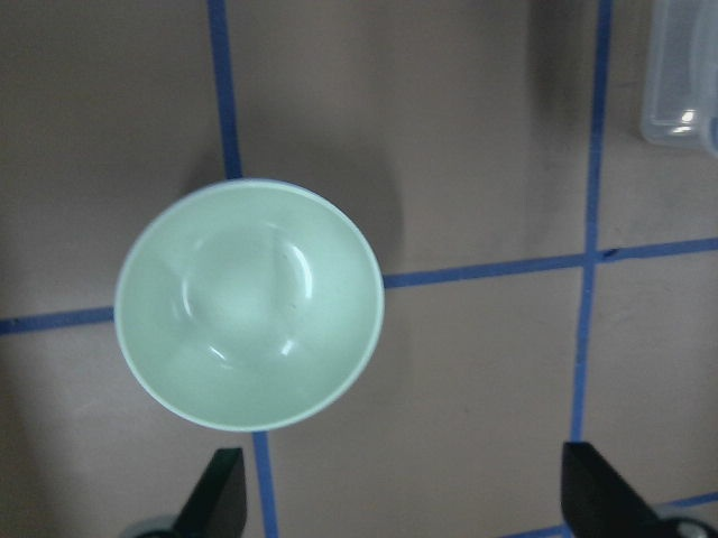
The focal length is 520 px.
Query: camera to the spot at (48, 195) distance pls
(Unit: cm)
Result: Approximately 30.1 cm
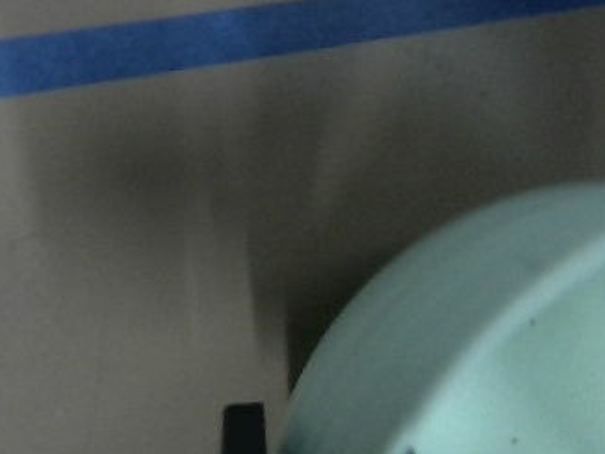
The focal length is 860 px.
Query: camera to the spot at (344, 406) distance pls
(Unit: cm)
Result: Approximately 13.0 cm
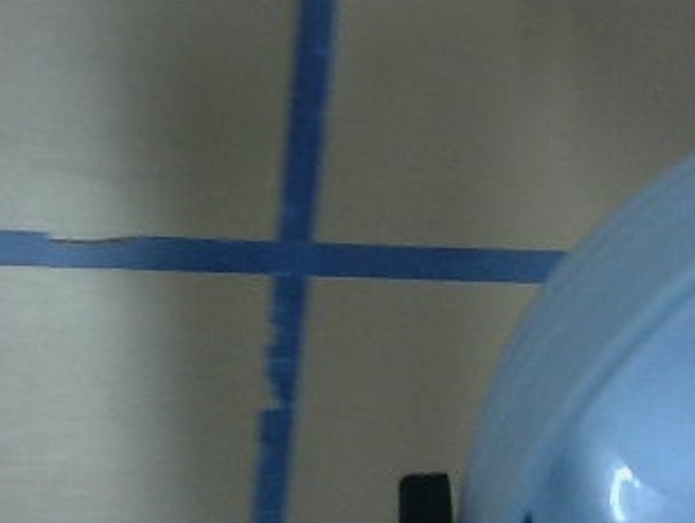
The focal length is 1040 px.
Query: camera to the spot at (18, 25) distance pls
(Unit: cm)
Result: Approximately 25.3 cm
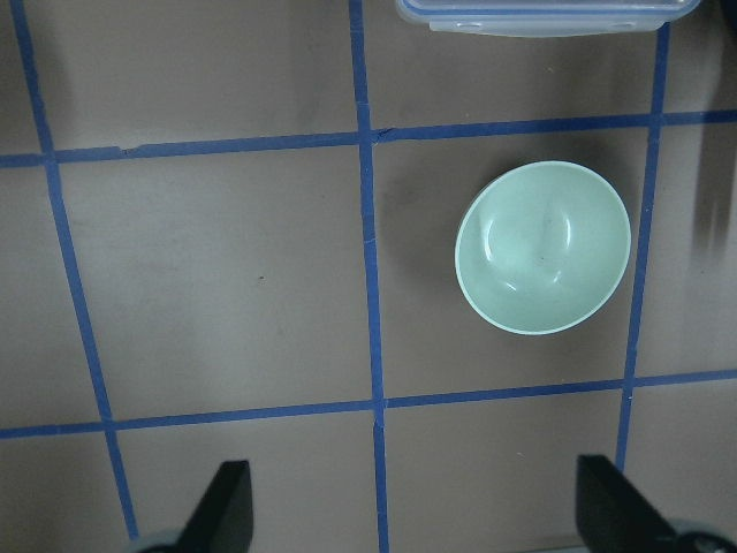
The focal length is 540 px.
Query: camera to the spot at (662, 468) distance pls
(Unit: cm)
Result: Approximately 53.7 cm
